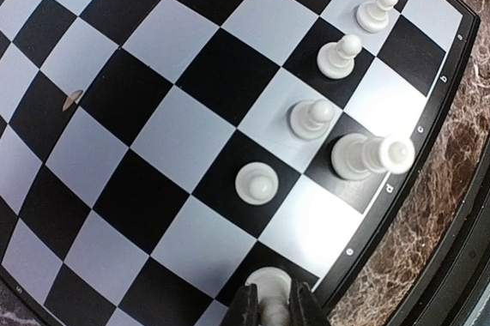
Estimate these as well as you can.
**gripper cam: up or down to line up with the white pawn at column 336, row 57?**
up

**lateral offset of the board at column 159, row 52 from the gripper fingers? Use centimetres. Roughly is fine. Use signs: + is right.**
-5

**Report the board at column 159, row 52's offset above or below the gripper's aim line in the gripper's frame. Use centimetres. Roughly is fine. Count up as positive.**
7

**Is the white pawn at column 336, row 57 positioned to the left or right of the gripper in this frame?**
right

